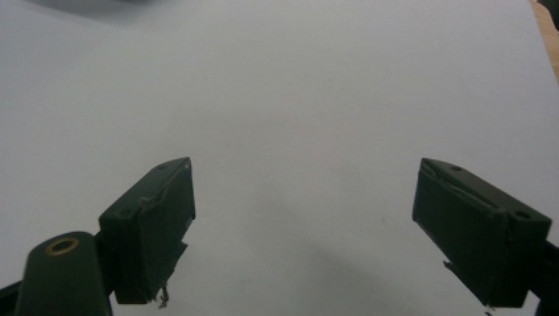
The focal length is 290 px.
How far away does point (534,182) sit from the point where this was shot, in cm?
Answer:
16.9 centimetres
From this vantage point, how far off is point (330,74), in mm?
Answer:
206 millimetres
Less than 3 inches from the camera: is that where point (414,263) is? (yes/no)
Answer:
no
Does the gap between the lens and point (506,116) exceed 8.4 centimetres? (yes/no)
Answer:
yes
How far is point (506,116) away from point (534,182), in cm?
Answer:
5.5 centimetres
